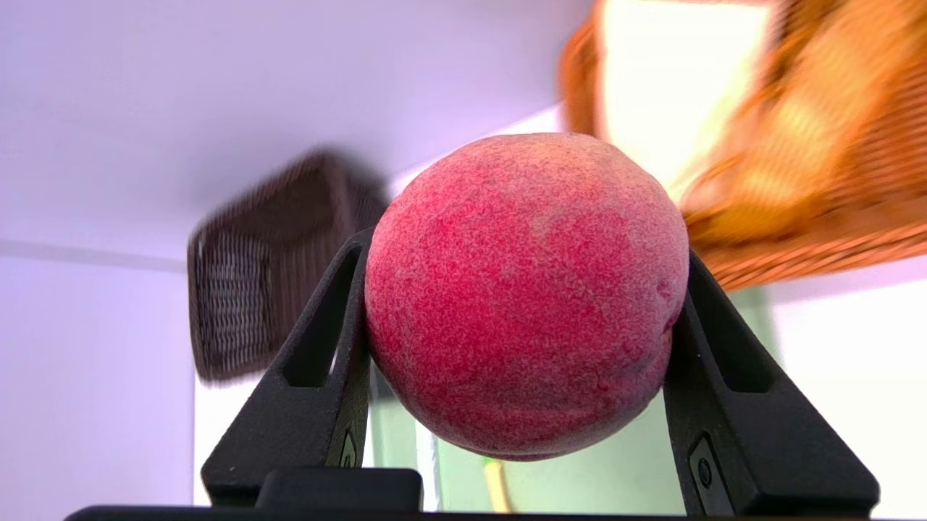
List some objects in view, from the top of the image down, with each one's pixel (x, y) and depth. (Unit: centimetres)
1. orange wicker basket: [822, 168], 22.9 cm
2. dark brown basket: [255, 263], 63.6 cm

